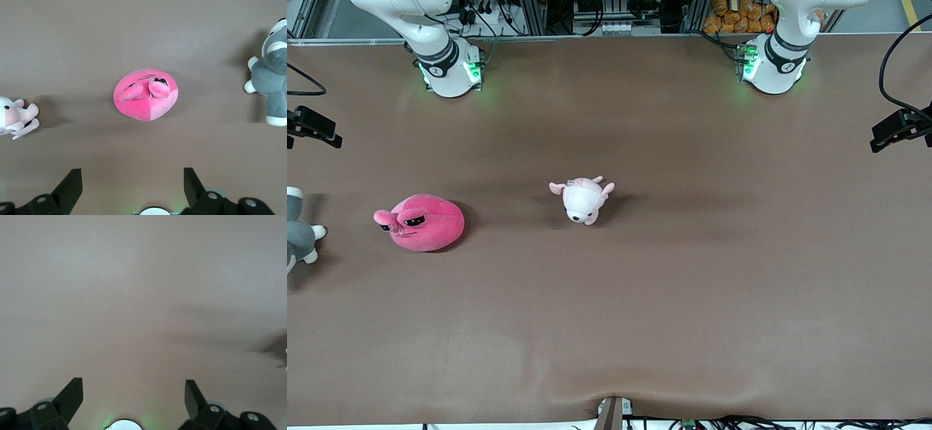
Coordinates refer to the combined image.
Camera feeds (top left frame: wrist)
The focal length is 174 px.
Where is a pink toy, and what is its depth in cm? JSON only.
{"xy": [146, 94], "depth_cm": 42.5}
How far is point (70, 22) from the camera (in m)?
0.545
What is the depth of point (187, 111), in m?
0.586
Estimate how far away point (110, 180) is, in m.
0.663
